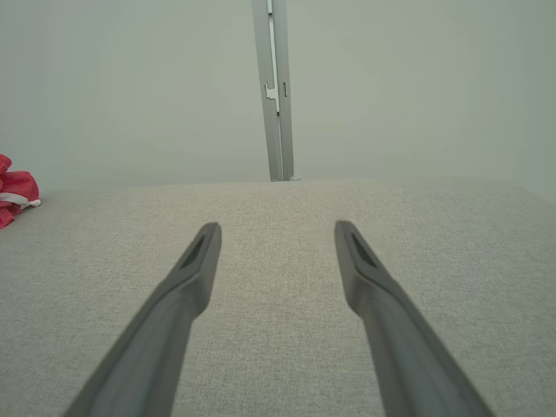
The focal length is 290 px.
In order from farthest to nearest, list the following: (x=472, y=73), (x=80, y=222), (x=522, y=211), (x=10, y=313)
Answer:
(x=472, y=73), (x=80, y=222), (x=522, y=211), (x=10, y=313)

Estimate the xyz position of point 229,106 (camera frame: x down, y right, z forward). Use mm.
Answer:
(-278, -132, 770)

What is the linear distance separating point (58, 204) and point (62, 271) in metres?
0.248

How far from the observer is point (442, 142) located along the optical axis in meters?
0.773

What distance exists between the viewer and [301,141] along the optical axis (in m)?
0.811

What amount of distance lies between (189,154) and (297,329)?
2.352 ft

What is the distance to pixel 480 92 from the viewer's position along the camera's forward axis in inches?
27.82

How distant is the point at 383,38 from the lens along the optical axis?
2.205 feet

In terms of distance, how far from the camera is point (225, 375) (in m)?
0.213

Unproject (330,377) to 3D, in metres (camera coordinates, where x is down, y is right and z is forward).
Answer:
(0.123, 0.039, 0.208)

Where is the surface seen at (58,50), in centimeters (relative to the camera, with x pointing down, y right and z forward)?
(-42.9, -59.4, 73.0)

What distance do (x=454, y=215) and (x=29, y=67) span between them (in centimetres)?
108.8

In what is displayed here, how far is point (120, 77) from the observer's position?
75.3 cm

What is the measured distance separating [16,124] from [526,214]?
1268 millimetres

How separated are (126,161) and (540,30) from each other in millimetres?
1126

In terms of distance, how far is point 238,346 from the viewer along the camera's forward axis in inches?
9.13

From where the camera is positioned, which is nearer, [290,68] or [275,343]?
[275,343]

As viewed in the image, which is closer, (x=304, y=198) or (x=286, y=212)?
(x=286, y=212)

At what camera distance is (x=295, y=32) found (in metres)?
0.684

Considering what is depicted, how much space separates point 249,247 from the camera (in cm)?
33.5

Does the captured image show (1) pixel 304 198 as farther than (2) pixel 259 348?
Yes

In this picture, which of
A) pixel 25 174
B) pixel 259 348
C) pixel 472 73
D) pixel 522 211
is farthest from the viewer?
pixel 472 73

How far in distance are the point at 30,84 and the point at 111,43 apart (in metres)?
0.302
